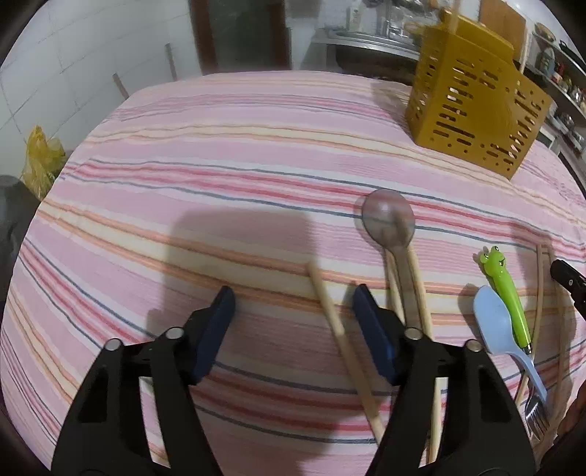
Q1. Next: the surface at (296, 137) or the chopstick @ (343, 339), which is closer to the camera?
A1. The chopstick @ (343, 339) is closer.

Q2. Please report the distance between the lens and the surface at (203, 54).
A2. Depth: 113.1 centimetres.

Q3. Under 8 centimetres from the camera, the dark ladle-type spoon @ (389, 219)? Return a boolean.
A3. false

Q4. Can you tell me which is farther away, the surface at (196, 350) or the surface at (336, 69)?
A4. The surface at (336, 69) lies farther out.

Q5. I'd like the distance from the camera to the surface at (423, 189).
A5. 15.9 centimetres.

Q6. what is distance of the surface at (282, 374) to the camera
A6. Estimated at 9.6 centimetres.

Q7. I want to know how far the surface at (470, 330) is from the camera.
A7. It's about 9.8 centimetres away.

